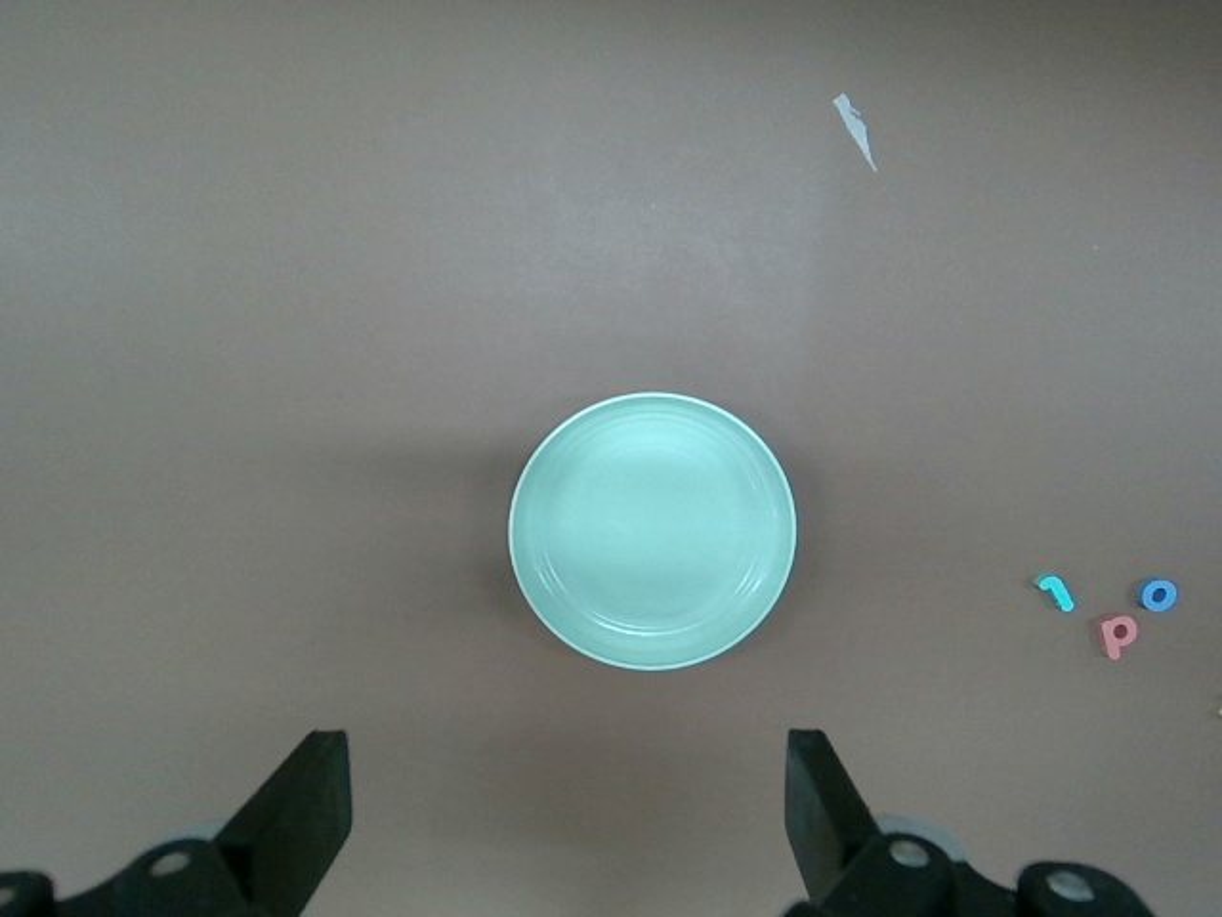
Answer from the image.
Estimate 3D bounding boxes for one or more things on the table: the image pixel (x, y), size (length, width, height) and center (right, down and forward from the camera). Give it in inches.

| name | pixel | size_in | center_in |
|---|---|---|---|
| mint green plate | [648, 530] | [7.6, 7.5, 0.8] | [1.2, 2.0, 20.6] |

